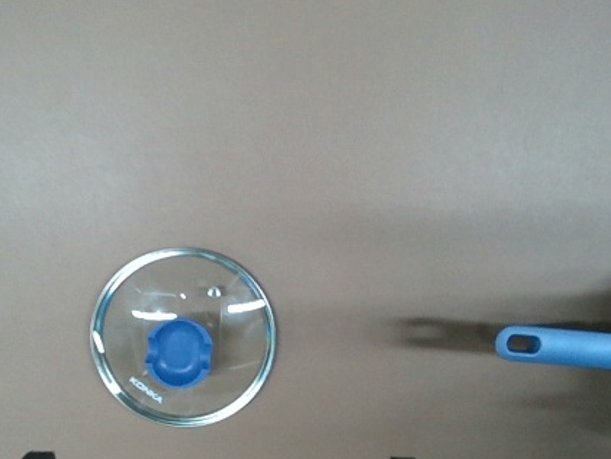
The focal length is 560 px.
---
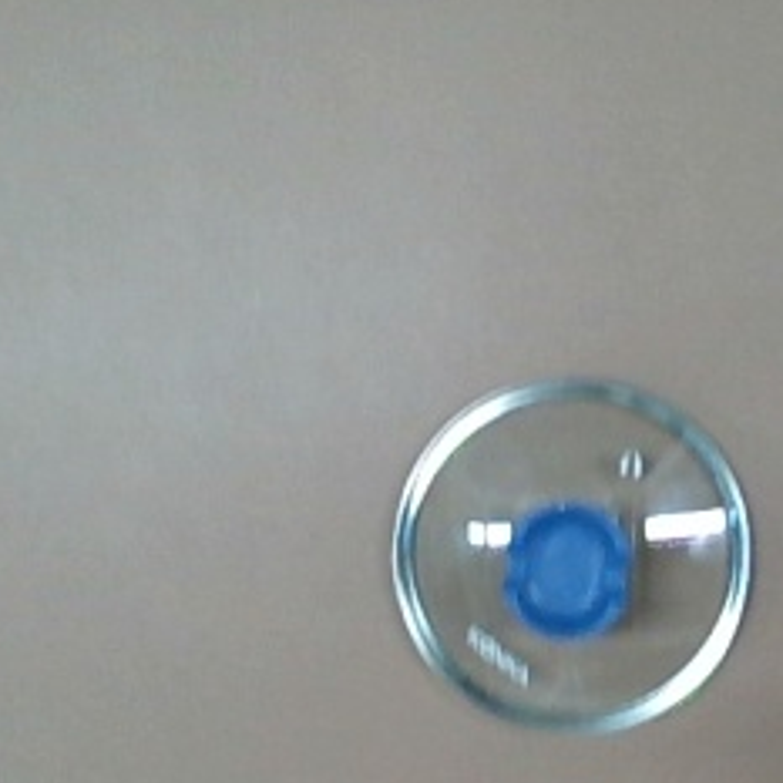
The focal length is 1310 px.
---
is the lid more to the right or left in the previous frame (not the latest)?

Left

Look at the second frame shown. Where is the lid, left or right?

Right

